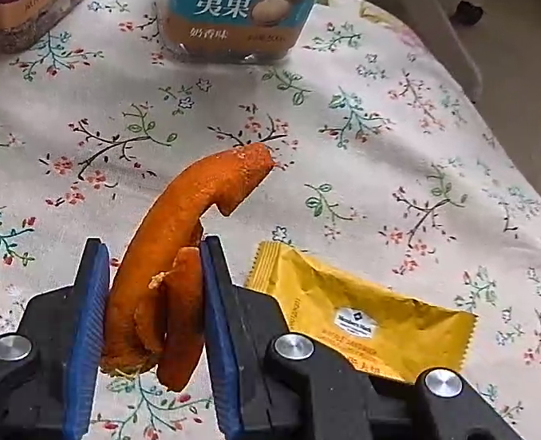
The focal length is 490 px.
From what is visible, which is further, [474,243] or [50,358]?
[474,243]

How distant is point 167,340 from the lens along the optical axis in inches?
4.21

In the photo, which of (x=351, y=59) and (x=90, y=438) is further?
(x=351, y=59)

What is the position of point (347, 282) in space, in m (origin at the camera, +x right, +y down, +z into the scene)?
(0.041, 0.033, 0.259)

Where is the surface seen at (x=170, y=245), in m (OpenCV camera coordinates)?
(-0.022, 0.006, 0.107)

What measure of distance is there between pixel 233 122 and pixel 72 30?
0.405 feet

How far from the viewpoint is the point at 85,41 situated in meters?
0.283

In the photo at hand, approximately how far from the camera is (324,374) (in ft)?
0.252

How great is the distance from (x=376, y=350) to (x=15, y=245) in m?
0.193

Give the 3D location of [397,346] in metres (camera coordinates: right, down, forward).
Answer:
(0.071, 0.069, 0.256)

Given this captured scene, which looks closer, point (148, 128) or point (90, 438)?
point (90, 438)

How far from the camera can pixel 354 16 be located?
380 mm

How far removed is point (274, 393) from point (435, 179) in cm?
27.5

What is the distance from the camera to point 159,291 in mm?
103

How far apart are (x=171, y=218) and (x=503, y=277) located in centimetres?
28.4

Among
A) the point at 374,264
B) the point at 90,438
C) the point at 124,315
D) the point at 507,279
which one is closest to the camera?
the point at 124,315

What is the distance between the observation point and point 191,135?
28.0cm

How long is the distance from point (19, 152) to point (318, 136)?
0.597ft

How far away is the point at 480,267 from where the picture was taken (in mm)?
317

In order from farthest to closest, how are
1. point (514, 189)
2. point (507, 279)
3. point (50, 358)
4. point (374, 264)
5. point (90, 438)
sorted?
point (514, 189)
point (507, 279)
point (374, 264)
point (90, 438)
point (50, 358)

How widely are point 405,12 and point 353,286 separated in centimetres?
69.1

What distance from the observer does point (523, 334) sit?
0.301 metres

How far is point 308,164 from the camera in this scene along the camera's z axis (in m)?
0.296
